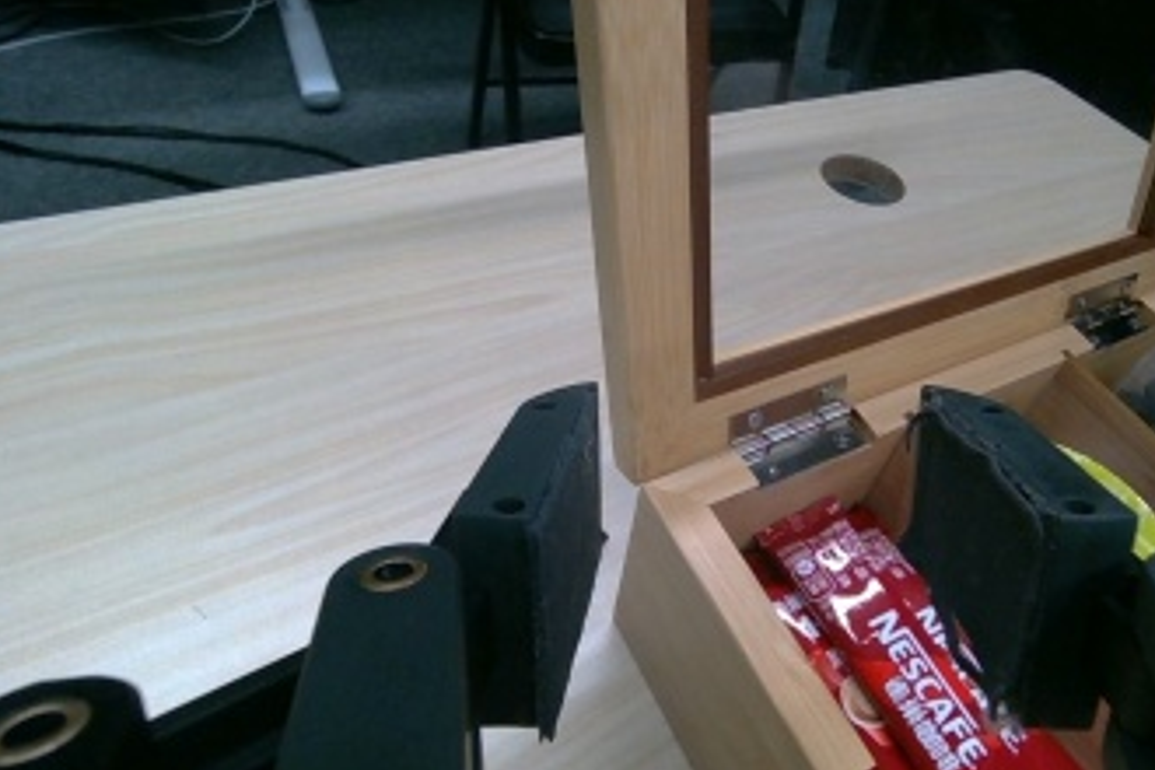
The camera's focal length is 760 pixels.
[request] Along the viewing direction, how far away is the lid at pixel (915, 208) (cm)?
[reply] 20.9 centimeters
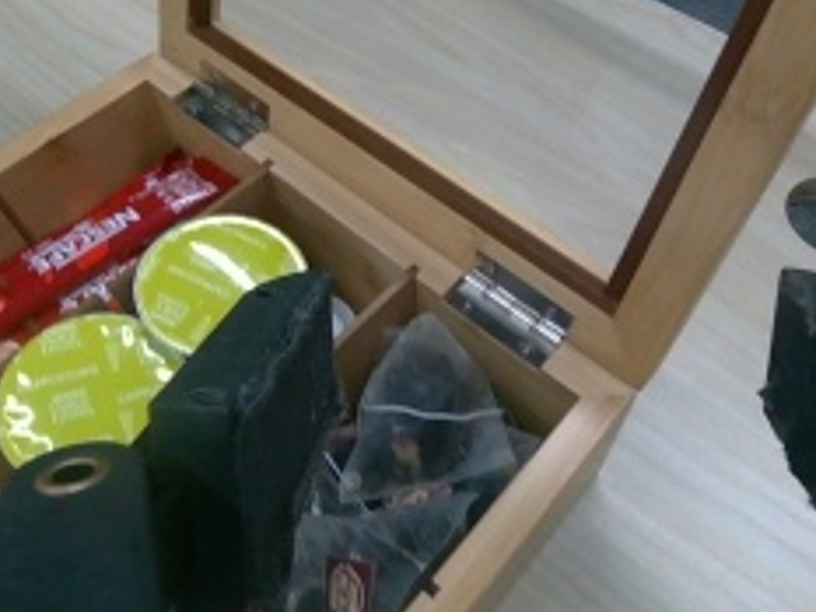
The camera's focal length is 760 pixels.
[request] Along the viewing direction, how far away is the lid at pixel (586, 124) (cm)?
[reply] 21.8 centimeters
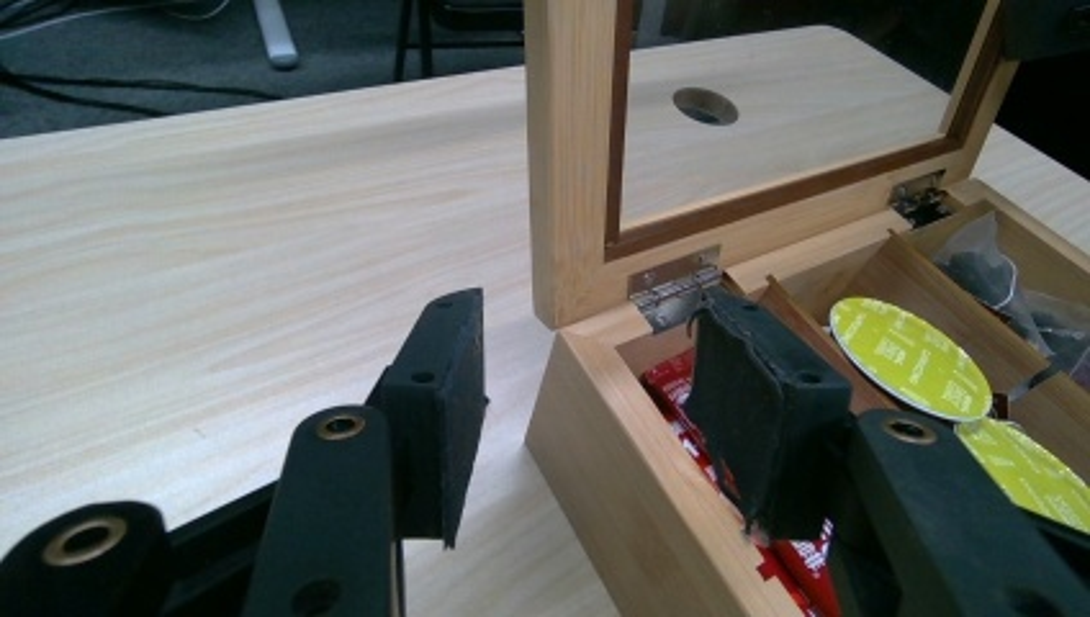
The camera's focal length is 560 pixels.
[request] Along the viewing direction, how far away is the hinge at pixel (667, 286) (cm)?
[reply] 18.1 centimeters
